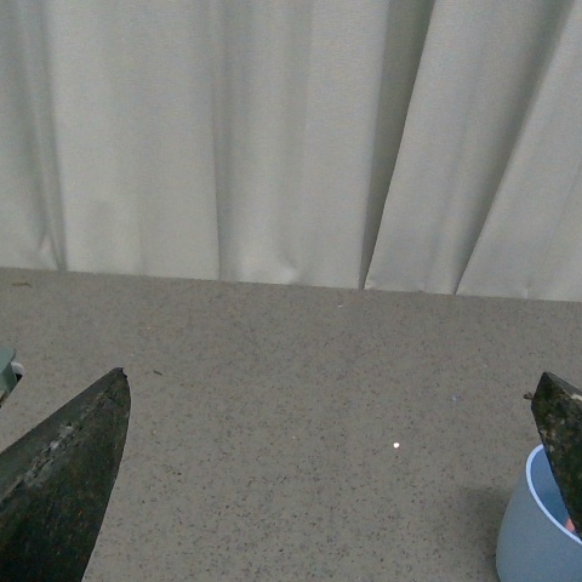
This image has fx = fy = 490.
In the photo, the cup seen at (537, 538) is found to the right of the gripper.
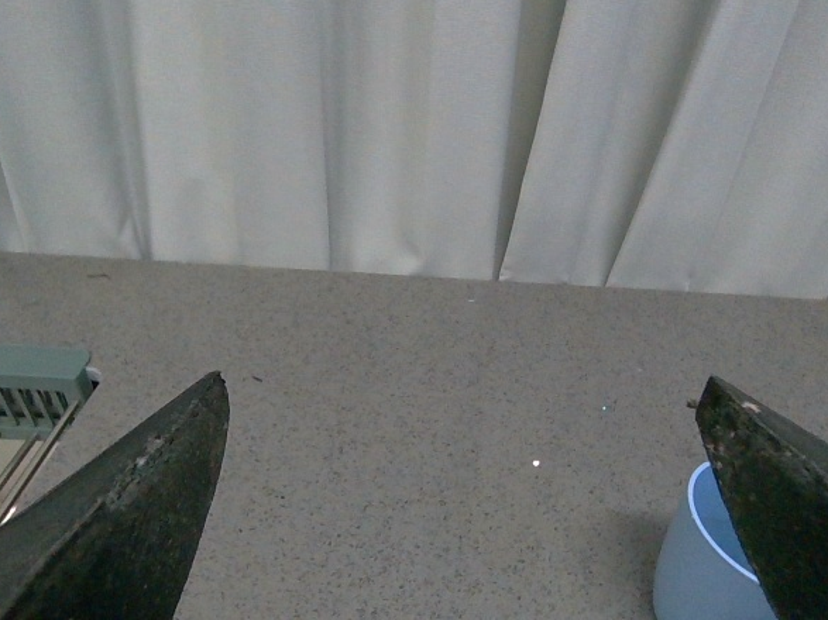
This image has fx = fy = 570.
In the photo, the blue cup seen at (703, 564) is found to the right of the gripper.
